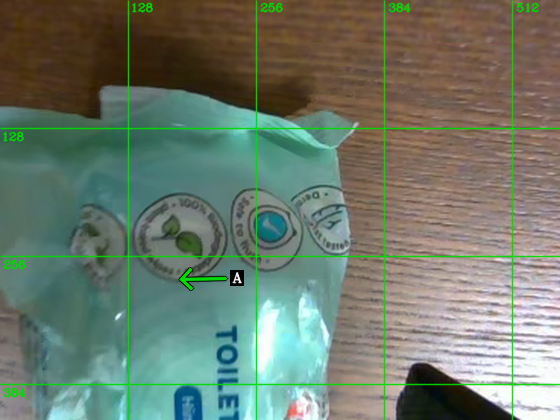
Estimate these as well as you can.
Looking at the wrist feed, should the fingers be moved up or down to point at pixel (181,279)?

up

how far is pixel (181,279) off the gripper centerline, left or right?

4 mm left

